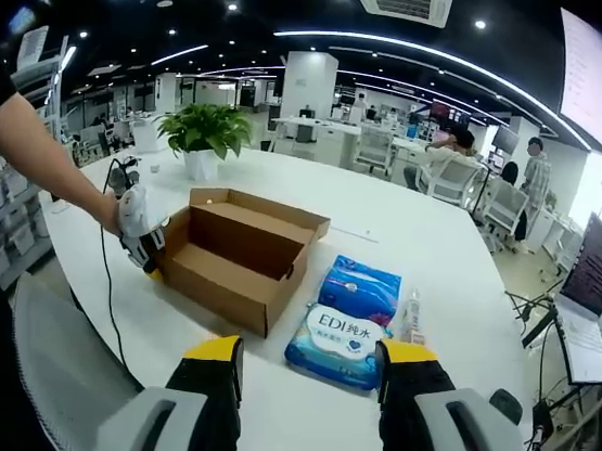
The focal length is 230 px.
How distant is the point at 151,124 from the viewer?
3.727 feet

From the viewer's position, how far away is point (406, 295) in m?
0.439

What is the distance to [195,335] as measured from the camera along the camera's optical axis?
1.006 ft

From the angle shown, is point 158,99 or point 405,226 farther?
point 158,99

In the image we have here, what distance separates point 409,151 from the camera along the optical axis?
9.028 feet

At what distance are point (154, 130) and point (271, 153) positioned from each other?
810 millimetres

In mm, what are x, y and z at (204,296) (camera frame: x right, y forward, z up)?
(-158, 336, -114)

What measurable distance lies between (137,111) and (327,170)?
713.7 centimetres

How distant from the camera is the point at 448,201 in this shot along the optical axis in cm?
204.7

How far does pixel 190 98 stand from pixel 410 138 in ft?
20.422

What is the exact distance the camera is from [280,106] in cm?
543.3

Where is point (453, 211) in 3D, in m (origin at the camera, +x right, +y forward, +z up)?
(0.734, 0.923, 0.076)

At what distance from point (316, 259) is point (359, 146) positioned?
118.23 inches

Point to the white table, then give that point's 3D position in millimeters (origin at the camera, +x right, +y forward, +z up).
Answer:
(449, 267), at (418, 538, -112)

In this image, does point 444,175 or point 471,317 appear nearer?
point 471,317

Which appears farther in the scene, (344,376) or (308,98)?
(308,98)

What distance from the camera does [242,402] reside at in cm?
22.8

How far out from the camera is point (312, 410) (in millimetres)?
230
